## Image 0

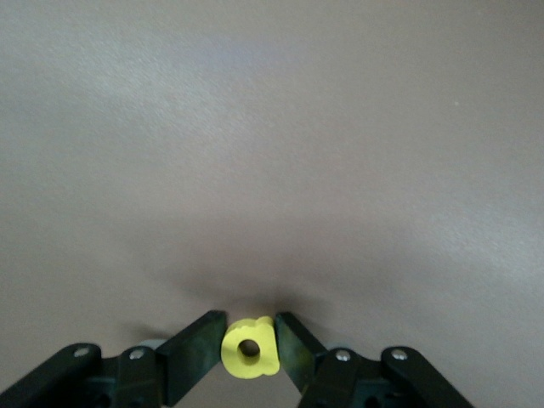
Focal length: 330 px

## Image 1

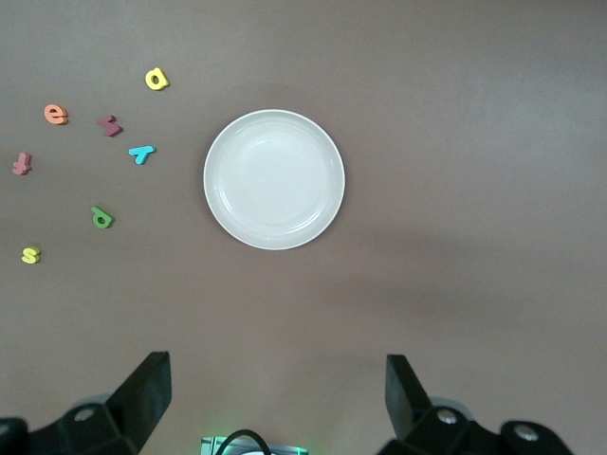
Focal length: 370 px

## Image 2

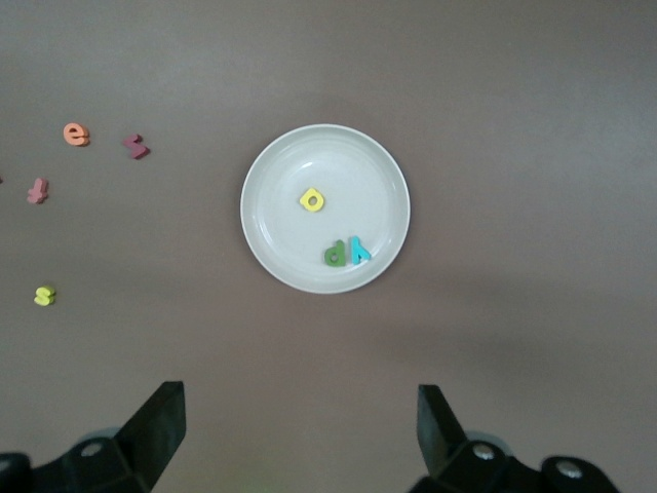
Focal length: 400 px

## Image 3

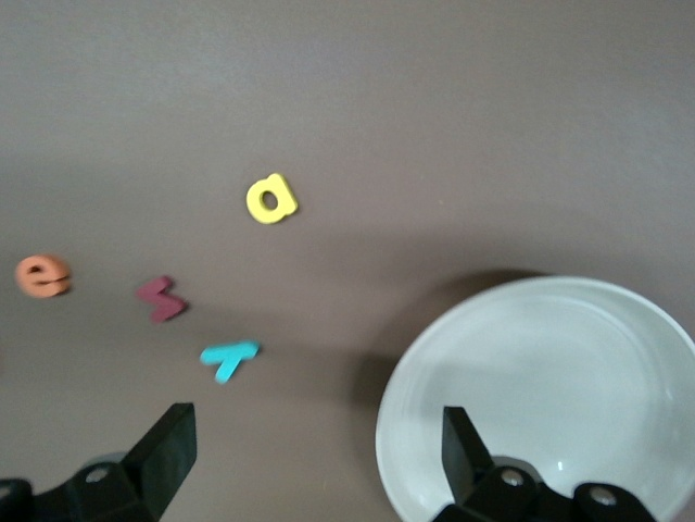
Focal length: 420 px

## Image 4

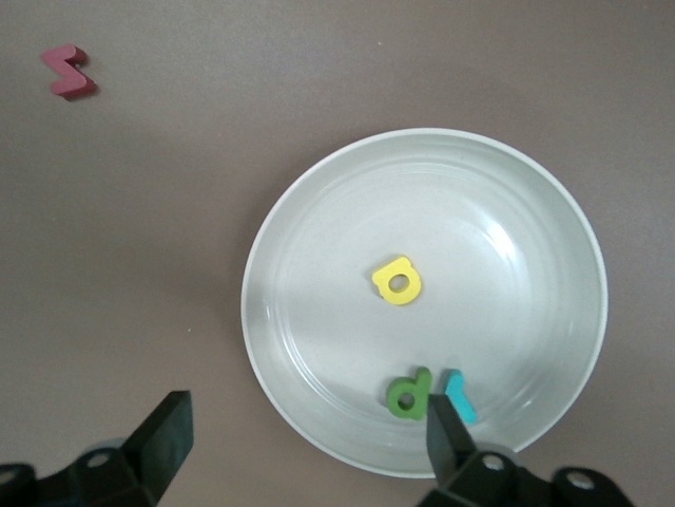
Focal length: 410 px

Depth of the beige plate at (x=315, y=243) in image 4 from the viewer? Roughly 9.3 inches.
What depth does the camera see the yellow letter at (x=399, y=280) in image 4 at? Roughly 9.4 inches from the viewpoint.
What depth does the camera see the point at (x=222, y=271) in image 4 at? Around 9.9 inches.
